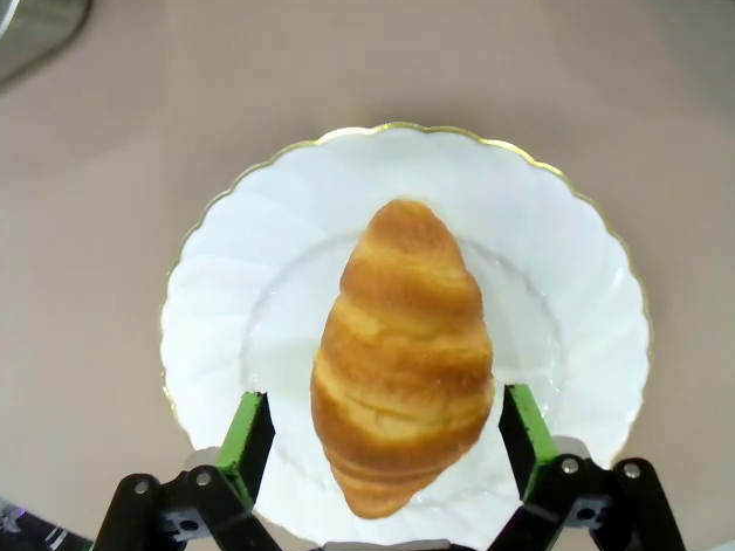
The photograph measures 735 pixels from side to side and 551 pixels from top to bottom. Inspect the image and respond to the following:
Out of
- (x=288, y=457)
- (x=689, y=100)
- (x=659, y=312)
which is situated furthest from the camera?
(x=288, y=457)

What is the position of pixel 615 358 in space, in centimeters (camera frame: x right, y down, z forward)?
(10.2, 3.4, 15.1)

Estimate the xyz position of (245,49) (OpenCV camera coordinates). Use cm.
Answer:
(-5.0, -9.3, 15.1)

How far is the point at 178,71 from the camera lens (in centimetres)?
15.6

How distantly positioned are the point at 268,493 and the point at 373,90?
0.656ft

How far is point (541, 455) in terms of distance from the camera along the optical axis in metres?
0.097

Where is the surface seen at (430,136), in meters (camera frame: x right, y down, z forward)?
(0.021, -0.047, 0.137)

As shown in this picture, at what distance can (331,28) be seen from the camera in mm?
144

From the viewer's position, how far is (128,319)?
0.195 metres

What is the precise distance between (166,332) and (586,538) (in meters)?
0.271

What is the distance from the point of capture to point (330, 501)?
0.644 ft

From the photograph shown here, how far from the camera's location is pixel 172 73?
156mm

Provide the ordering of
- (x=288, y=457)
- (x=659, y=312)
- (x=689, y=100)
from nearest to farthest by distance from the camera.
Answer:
1. (x=689, y=100)
2. (x=659, y=312)
3. (x=288, y=457)

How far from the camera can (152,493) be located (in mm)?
84

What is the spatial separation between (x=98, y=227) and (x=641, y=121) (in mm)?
253

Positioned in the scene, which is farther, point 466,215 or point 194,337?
point 194,337

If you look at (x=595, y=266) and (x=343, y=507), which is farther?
(x=343, y=507)

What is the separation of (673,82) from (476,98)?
89 millimetres

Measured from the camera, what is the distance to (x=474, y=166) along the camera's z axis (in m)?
0.139

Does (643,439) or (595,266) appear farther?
(643,439)

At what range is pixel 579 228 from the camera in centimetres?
13.8

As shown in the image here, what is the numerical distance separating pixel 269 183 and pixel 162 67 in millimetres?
81

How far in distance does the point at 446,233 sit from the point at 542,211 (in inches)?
1.46
